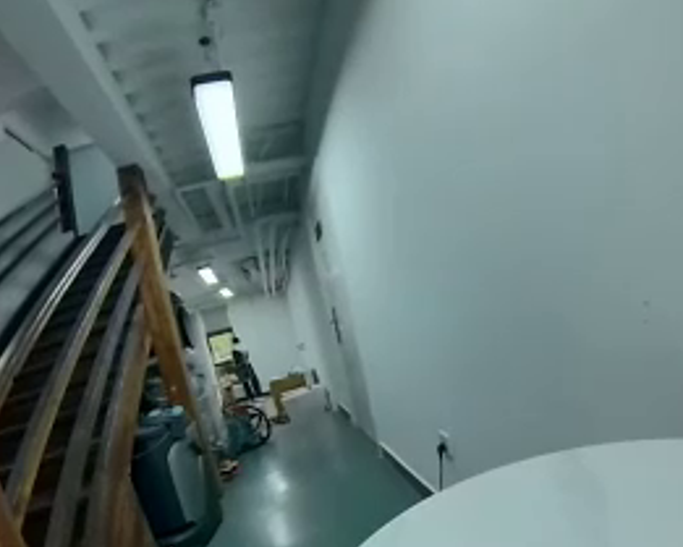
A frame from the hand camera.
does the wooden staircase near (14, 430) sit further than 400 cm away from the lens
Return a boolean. False
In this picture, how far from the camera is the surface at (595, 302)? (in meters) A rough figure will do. The camera is 0.68 m from the surface at (595, 302).
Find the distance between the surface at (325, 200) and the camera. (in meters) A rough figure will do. I'd say 3.03 m.
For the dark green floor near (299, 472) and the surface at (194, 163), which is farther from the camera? The surface at (194, 163) is the more distant one.
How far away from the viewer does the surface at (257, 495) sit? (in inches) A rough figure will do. It's 93 in away.
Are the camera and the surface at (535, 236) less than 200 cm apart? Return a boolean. True
